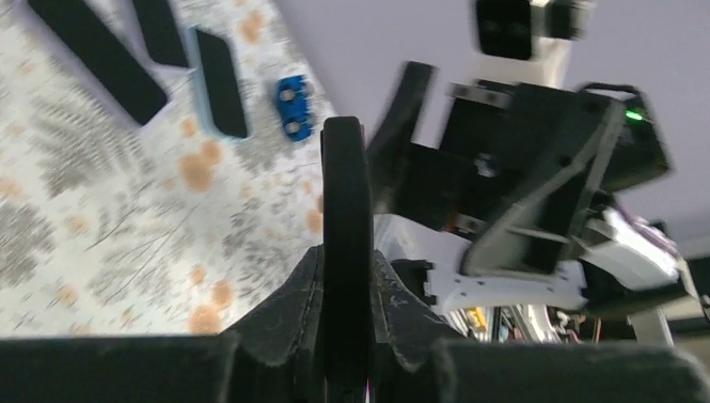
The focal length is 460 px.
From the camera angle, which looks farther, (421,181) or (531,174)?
(421,181)

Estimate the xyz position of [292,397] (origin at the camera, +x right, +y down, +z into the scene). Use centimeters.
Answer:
(-0.8, 2.6, 6.0)

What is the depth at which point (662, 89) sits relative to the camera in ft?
2.276

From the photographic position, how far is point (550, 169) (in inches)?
8.98

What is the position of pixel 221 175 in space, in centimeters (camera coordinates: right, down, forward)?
(-16.3, -3.1, 56.1)

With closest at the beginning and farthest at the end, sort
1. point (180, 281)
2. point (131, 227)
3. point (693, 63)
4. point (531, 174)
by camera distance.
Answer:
point (531, 174)
point (131, 227)
point (180, 281)
point (693, 63)

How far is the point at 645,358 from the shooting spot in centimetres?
3.3

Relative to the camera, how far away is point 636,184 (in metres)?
0.320

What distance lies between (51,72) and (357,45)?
50.2 cm

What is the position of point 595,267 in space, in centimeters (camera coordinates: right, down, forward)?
(29.8, 8.2, 56.6)

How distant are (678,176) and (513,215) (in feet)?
2.317

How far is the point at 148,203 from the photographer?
0.462 m

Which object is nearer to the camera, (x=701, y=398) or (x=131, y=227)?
(x=701, y=398)

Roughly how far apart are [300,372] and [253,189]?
55.1cm

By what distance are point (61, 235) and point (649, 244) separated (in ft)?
1.833

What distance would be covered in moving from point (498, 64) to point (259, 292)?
0.391 m

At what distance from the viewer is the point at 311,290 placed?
104mm

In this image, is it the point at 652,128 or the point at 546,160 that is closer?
the point at 546,160

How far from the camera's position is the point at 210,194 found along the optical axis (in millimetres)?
536

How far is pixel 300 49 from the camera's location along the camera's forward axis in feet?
2.707

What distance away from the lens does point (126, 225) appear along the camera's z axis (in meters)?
0.435

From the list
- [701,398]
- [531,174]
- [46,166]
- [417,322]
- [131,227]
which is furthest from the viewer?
[131,227]

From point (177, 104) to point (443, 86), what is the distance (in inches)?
17.98
